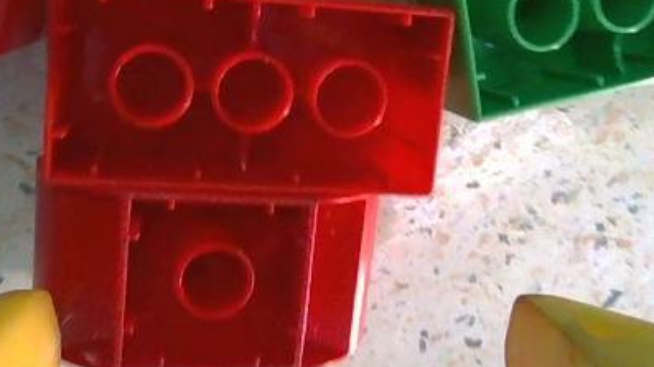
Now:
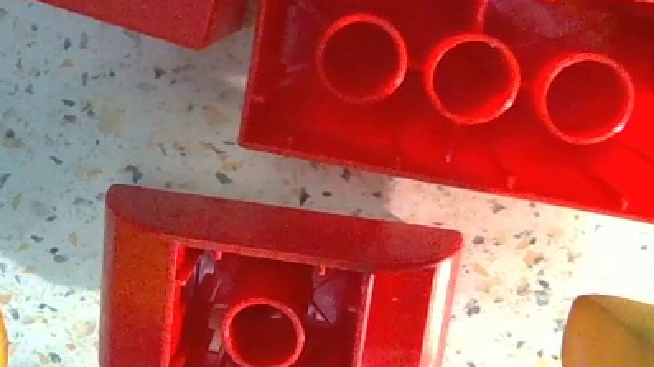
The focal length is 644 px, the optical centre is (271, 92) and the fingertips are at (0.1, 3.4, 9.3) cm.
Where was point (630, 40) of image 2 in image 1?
[378, 45]
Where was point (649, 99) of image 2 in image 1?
[399, 93]
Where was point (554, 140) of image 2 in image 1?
[328, 137]
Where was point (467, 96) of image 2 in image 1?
[250, 108]
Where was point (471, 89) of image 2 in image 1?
[254, 102]
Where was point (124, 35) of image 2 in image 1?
out of view
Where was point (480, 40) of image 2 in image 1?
[255, 57]
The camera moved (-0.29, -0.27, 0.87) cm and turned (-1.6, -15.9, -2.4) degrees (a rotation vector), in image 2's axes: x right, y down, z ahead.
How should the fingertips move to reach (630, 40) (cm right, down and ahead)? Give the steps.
Match in image 1: (378, 45)
Lens distortion: small
Corrected for the turn = (378, 45) rotated by (1.6, 15.9, 2.4) degrees = (579, 31)
Parallax in x = 579 - 630 = -51 px
Pixels from centre = 579 - 271 = 308 px
Depth = (focal length * move right - pixels from centre * move ahead) / parallax = (644 * (-0.29) - 308 * 0.87) / (-51) = (-186.76 - 267.96) / (-51) = -454.72 / (-51) = 8.9 cm
Right of the camera = (x - centre x) * depth / focal length = (630 - 271) * 8.9 / 644 = 5.0 cm
Down from the camera = (y - centre y) * depth / focal length = (40 - 92) * 8.9 / 644 = -0.7 cm
From the fingertips = (right, down, depth) - fingertips = (5.0, -0.7, 8.9) - (0.1, 3.4, 9.3) = (4.9, -4.1, -0.4) cm
Is that point where the fingertips would close? no
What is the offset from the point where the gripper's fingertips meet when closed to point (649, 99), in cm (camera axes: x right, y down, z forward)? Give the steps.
Match in image 1: (399, 93)
Lens distortion: too large to triangulate
Depth: about 9.3 cm
Right of the camera = (x - centre x) * depth / focal length = (649 - 271) * 9.3 / 644 = 5.5 cm
Down from the camera = (y - centre y) * depth / focal length = (99 - 92) * 9.3 / 644 = 0.1 cm
From the fingertips = (right, down, depth) - fingertips = (5.5, 0.1, 9.3) - (0.1, 3.4, 9.3) = (5.4, -3.3, 0.0) cm
Is that point where the fingertips would close? no
